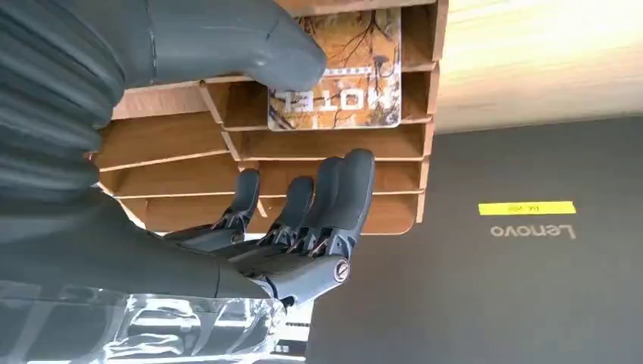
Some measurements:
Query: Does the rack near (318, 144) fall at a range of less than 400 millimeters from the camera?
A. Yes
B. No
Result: A
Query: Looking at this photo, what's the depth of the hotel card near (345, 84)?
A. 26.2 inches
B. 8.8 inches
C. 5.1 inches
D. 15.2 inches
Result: C
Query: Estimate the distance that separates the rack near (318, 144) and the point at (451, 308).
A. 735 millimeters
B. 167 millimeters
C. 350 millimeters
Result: B
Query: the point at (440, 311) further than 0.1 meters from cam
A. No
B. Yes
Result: B
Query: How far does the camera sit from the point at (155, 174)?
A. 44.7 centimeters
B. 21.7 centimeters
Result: B
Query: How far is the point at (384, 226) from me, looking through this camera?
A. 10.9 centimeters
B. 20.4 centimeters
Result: B
